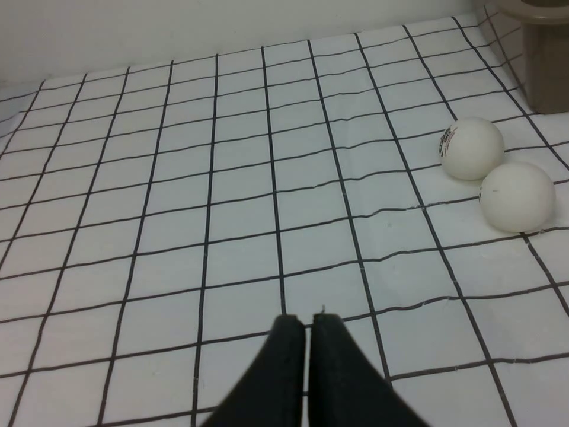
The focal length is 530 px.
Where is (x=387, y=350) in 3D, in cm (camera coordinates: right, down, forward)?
(5.4, 7.2, 27.9)

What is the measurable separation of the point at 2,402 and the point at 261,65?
0.373 m

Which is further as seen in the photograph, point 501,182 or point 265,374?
point 501,182

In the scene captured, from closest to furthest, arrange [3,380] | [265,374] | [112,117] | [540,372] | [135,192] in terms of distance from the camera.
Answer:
[265,374]
[540,372]
[3,380]
[135,192]
[112,117]

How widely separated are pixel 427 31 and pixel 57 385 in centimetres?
45.7

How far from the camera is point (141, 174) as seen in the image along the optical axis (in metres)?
0.431

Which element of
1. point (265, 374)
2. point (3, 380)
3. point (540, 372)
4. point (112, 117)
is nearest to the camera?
point (265, 374)

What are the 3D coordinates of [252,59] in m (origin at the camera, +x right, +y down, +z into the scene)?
(-0.033, -0.157, 0.551)

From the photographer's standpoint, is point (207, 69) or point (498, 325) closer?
point (498, 325)

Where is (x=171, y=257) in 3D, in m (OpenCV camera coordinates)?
(-0.075, 0.029, 0.357)

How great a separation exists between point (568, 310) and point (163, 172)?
0.300 m

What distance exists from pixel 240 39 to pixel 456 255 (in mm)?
353

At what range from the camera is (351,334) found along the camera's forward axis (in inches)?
11.49

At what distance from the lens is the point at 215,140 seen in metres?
0.451

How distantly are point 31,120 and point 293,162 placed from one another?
0.278 metres

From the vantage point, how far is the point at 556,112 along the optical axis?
40.4cm

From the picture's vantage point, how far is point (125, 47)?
1.855ft

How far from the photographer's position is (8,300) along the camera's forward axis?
0.349 meters

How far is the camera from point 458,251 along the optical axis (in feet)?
1.055

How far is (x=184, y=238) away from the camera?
36.9cm

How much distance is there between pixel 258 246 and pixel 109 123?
9.04 inches

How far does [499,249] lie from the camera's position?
0.317 metres
